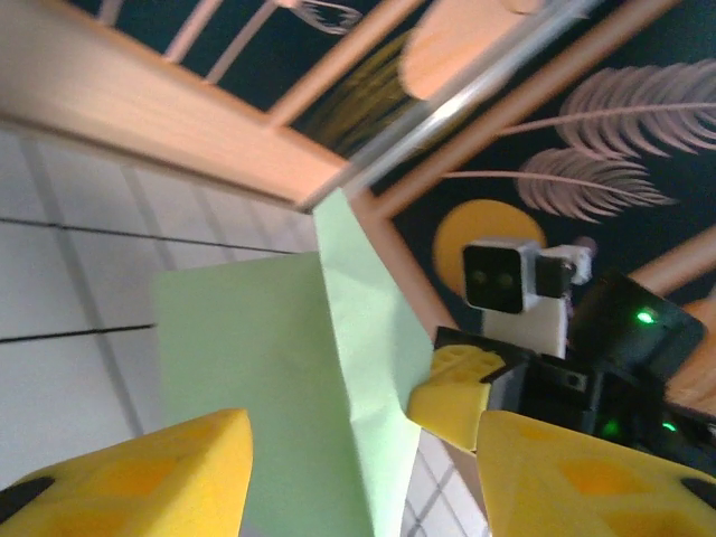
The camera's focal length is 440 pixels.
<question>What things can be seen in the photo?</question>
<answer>Pale green sheet, yellow gripper fingers, black robot arm with small camera, tiled surface, wooden strips, dark panel with leaf patterns</answer>
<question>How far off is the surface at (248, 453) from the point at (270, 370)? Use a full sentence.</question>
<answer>The distance separating the point at (270, 370) and the surface at (248, 453) is roughly 119 millimetres.</answer>
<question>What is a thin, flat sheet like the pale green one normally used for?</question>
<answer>Writing, drawing or folding</answer>
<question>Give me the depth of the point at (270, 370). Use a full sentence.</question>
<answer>From the lens, the point at (270, 370) is about 211 millimetres away.</answer>
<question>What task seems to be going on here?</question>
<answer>A robot seems to be folding or lifting a sheet of green paper.</answer>
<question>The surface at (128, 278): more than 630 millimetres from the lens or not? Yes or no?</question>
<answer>No.</answer>
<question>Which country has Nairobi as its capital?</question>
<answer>Nairobi is the capital of Kenya.</answer>
